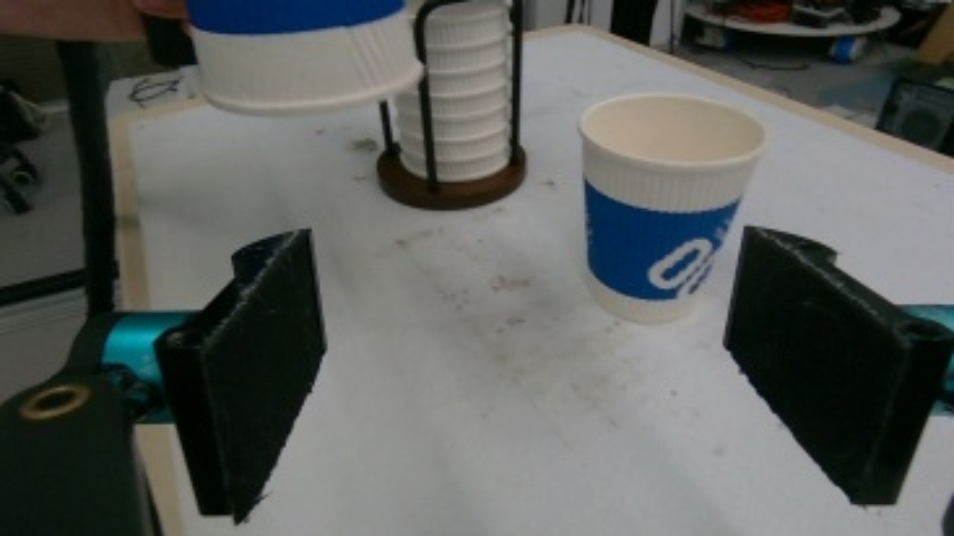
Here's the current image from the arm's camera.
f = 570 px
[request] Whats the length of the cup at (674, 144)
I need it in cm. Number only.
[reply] 11.0
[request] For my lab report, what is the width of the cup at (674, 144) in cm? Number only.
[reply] 6.4
